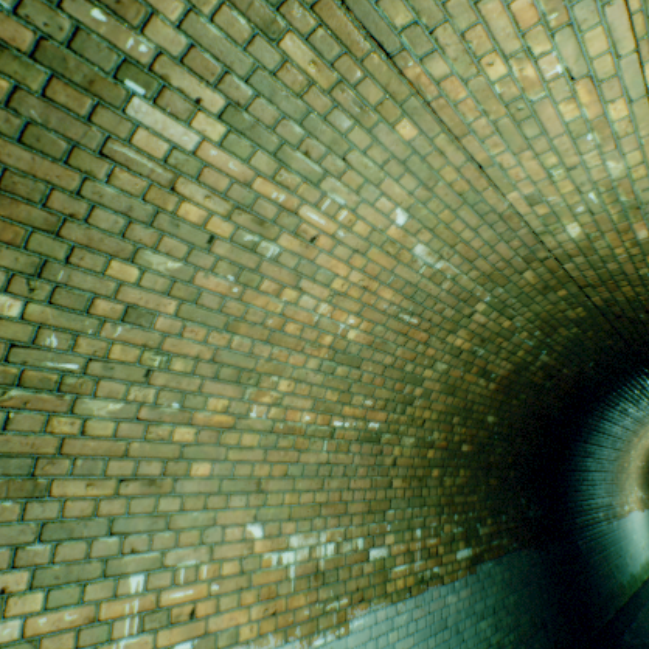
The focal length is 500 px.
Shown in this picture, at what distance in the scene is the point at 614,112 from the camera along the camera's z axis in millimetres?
2277

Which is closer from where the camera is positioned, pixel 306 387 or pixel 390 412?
pixel 306 387

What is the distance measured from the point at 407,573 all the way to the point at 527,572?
307cm

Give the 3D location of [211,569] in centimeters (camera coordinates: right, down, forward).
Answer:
(-63, 140, 285)

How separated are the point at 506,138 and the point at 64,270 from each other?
2122 millimetres

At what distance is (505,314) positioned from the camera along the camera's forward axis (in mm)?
4462

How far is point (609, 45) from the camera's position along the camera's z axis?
1.94 meters

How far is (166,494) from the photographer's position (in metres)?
2.70

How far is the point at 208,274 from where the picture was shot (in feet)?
8.42

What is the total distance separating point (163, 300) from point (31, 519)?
1.10 m

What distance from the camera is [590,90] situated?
84.8 inches

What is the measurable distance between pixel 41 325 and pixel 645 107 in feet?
9.43

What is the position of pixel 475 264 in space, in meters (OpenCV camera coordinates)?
(1.15, -0.44, 3.66)

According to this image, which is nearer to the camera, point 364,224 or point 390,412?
point 364,224

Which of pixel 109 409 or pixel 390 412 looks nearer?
pixel 109 409

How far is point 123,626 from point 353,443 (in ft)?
6.36

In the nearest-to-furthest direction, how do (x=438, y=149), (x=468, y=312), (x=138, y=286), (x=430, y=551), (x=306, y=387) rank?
(x=138, y=286) → (x=438, y=149) → (x=306, y=387) → (x=468, y=312) → (x=430, y=551)

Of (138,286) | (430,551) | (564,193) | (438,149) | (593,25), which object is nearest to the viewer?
(593,25)

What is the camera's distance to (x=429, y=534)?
470 centimetres

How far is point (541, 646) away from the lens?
6.14 m

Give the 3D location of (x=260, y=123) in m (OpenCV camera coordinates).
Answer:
(-0.27, -0.87, 2.20)

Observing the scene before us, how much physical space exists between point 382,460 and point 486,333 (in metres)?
1.53

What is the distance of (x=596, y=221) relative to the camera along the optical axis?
319 cm
